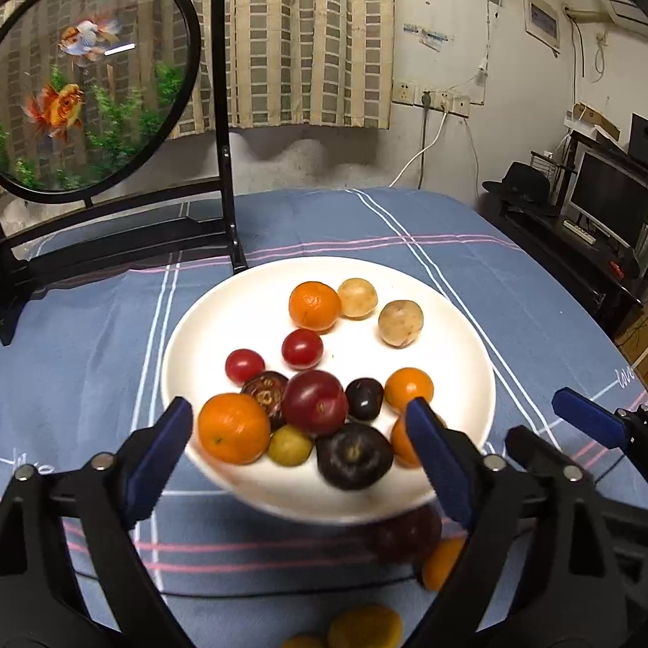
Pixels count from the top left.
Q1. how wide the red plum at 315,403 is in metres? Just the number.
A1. 0.037

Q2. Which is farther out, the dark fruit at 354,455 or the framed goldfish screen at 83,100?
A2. framed goldfish screen

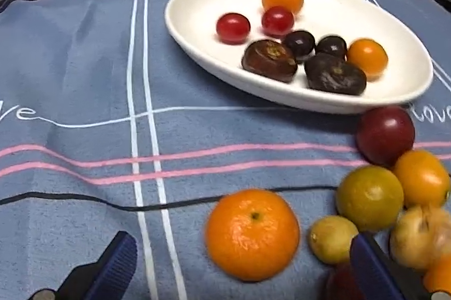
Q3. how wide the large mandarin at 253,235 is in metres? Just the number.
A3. 0.044

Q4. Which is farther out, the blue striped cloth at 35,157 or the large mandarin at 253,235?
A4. blue striped cloth

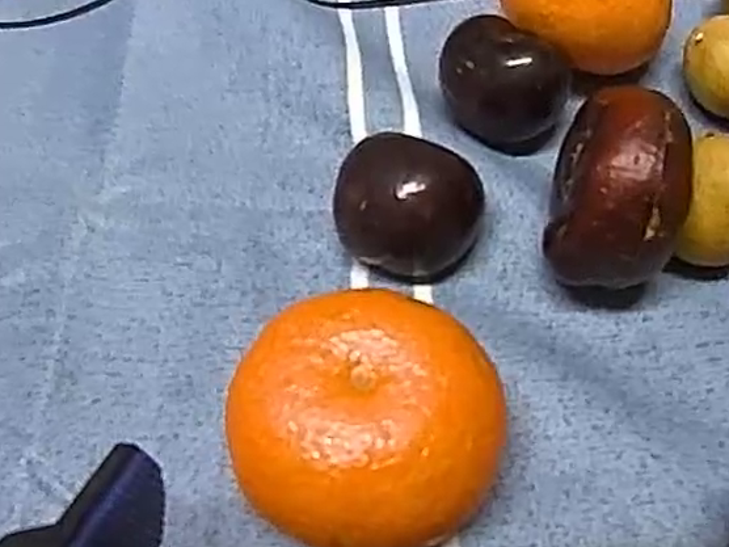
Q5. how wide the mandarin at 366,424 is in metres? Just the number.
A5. 0.044

